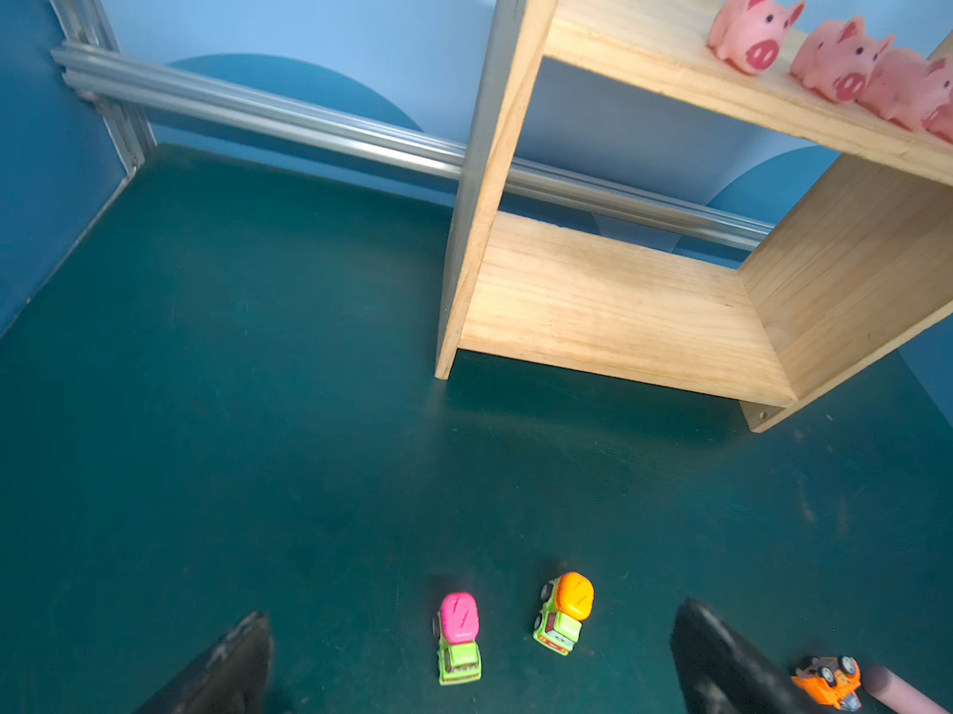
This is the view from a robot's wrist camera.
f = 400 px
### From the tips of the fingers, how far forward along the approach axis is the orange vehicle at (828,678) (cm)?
~13.0 centimeters

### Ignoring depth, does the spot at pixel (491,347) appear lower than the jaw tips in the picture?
no

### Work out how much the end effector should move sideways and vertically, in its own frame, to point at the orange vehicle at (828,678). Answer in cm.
right 29.8 centimeters / down 25.0 centimeters

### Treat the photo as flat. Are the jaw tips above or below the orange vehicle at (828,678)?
above

